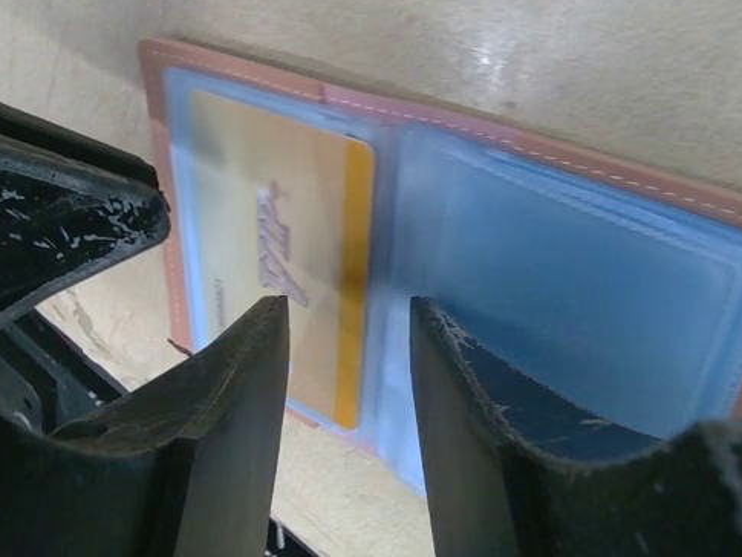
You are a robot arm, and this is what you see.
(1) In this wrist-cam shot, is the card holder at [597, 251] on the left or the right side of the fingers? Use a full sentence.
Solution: The lateral correction needed for the card holder at [597, 251] is to the right.
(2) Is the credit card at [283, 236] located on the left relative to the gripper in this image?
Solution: Yes
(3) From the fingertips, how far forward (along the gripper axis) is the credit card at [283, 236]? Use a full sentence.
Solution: The approach depth from the fingertips to the credit card at [283, 236] is about 27 millimeters.
